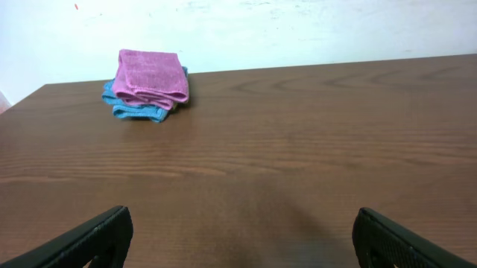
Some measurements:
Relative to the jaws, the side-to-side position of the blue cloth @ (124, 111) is 206 mm left.
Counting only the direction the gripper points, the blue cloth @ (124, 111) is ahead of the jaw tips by 333 mm.
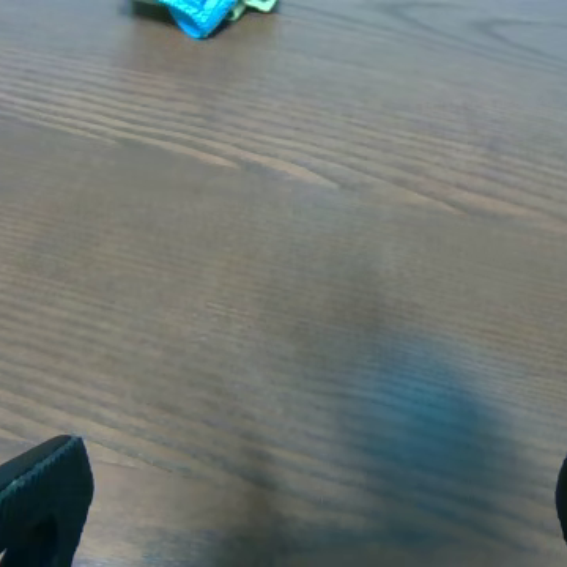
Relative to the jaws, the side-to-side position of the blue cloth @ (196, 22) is 92 mm left.
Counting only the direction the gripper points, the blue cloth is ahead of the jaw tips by 349 mm.
